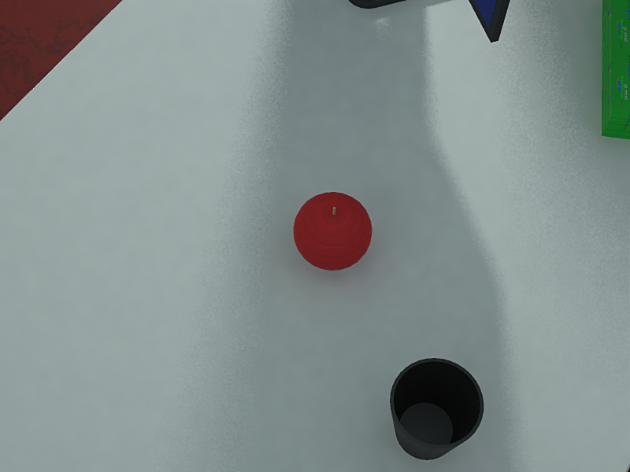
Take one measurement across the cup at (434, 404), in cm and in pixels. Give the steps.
True size ≈ 7.9 cm
Edge pixels: (395, 431), (474, 378)
Size in pixels = √((474 − 395)² + (431 − 378)²) = 95 px
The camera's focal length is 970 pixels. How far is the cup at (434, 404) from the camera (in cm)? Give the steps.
Distance from the camera = focal length × true size ÷ size in pixels = 970 × 7.9 ÷ 95 = 80.7 cm
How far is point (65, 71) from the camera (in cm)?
102.8
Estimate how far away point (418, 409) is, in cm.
85.8
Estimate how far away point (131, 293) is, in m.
0.91
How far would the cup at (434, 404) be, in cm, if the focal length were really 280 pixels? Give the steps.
Distance from the camera = focal length × true size ÷ size in pixels = 280 × 7.9 ÷ 95 = 23.3 cm
